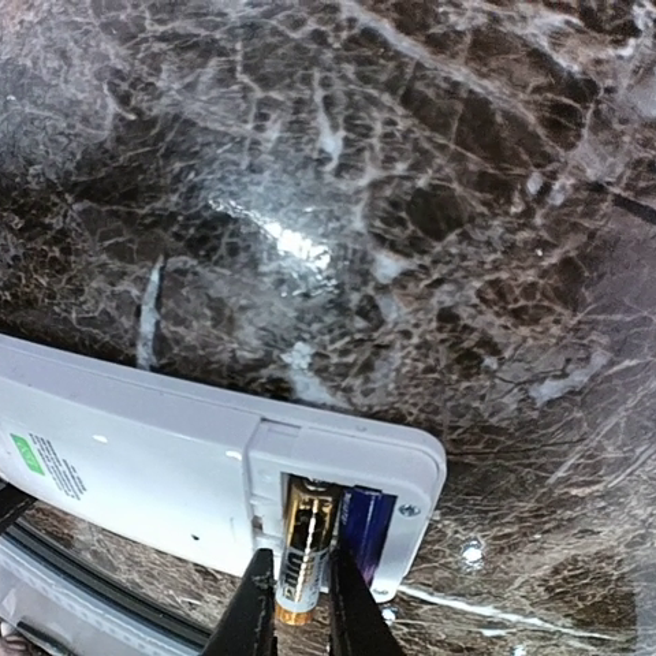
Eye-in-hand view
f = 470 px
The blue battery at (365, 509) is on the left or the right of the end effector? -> Right
